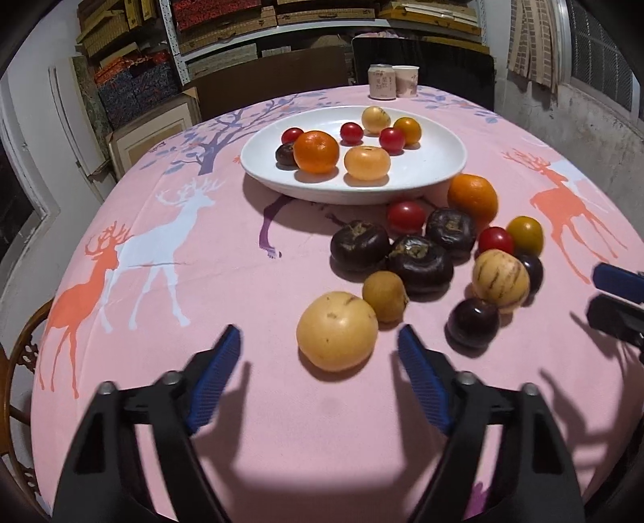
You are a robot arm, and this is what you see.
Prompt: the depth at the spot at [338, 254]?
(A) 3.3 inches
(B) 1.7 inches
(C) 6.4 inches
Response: C

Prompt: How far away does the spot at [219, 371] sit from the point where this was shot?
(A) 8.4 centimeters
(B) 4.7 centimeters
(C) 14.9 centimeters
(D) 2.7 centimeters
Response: A

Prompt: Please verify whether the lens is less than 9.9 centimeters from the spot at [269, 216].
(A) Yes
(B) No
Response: B

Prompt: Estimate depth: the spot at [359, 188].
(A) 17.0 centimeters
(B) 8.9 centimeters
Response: A

